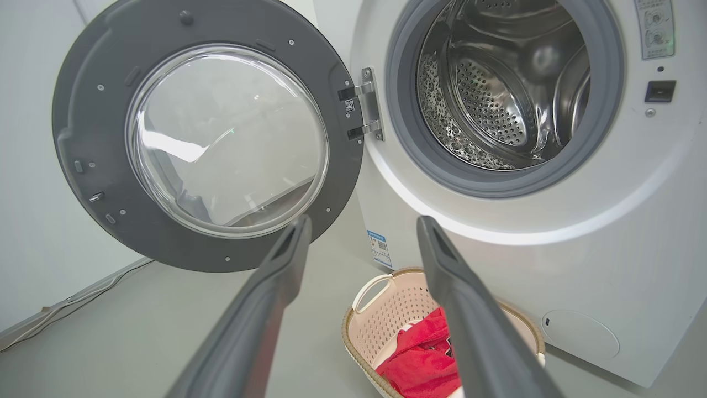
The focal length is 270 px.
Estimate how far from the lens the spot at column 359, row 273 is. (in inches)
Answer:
32.6 in
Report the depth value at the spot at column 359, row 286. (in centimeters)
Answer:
78.1 cm
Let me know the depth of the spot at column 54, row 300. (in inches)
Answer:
34.4 in
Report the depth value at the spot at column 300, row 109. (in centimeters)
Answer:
45.1 cm
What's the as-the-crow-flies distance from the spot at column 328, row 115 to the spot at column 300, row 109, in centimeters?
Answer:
5.4 cm
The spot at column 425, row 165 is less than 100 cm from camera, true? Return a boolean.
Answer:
true
